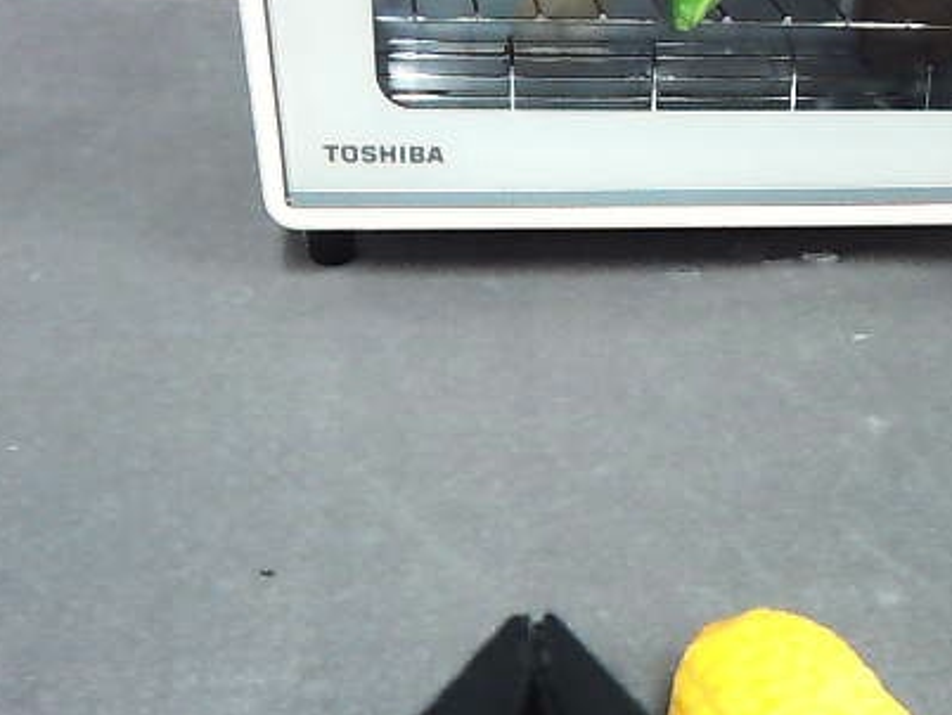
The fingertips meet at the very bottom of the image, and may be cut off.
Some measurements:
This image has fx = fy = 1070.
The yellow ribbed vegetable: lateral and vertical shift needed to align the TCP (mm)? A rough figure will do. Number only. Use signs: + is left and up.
(-47, -51)
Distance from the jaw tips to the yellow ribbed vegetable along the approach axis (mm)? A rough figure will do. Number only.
71
